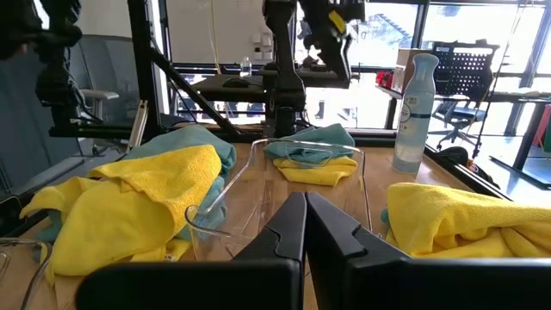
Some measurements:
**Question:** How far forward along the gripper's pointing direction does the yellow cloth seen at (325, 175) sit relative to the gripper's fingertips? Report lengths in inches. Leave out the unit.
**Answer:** 16

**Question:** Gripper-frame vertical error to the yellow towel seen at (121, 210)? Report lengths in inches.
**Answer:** down: 5

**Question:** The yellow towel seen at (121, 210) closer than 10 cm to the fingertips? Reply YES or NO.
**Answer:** NO

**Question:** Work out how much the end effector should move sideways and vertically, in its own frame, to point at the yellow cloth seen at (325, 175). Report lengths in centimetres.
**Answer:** right: 8; down: 17

